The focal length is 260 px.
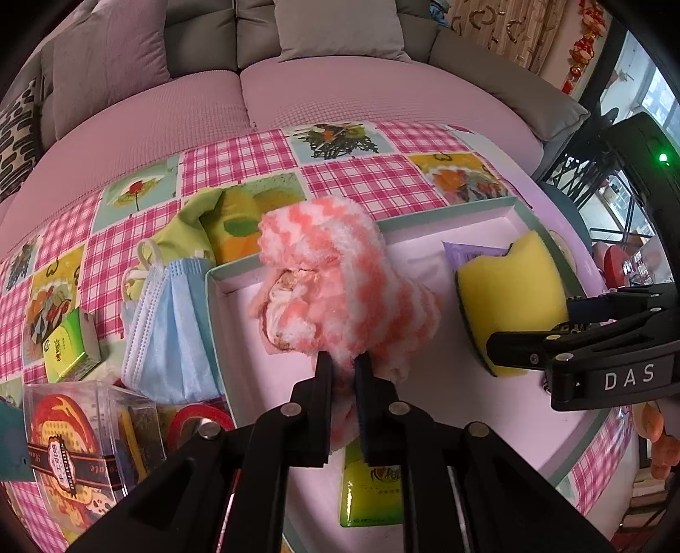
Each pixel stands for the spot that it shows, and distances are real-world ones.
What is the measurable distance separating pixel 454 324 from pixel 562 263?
14.6cm

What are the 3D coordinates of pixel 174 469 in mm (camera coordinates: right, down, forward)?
(-42, 46, 46)

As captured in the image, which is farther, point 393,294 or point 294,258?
point 294,258

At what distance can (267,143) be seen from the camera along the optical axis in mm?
256

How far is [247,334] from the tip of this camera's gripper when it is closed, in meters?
0.065

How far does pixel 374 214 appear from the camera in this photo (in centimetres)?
21.9

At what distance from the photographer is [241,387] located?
0.442 ft

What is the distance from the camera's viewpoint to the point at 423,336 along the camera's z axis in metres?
0.110

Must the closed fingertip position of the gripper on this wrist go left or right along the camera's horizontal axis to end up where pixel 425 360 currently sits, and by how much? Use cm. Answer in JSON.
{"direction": "right", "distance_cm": 5.7}

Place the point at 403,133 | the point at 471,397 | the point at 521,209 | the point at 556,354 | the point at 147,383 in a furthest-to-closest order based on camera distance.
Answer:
the point at 403,133
the point at 521,209
the point at 471,397
the point at 147,383
the point at 556,354

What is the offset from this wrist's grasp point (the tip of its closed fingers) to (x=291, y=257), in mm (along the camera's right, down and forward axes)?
(-26, -54, 10)

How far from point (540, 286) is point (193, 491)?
20.2cm

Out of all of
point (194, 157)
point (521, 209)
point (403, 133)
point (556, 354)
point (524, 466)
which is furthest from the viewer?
point (403, 133)

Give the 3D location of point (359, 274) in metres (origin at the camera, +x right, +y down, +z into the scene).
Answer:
(0.008, -0.007, 0.097)

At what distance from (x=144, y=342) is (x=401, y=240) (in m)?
0.198

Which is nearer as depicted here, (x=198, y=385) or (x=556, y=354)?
(x=556, y=354)

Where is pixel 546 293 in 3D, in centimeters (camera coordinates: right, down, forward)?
(14.0, 0.0, 13.5)

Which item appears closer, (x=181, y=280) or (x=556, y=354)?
(x=556, y=354)

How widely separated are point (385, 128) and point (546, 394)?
35.3cm

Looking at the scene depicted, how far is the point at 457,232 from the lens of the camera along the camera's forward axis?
0.212 metres

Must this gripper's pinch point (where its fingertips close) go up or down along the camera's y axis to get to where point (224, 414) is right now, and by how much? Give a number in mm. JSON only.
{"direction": "down", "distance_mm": 34}

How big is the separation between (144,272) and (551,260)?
11.55 inches

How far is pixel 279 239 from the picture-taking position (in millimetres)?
143

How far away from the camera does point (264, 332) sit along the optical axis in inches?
6.00

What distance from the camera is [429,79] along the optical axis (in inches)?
19.34

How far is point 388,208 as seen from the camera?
0.225 meters

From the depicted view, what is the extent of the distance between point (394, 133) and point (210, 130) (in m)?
0.271
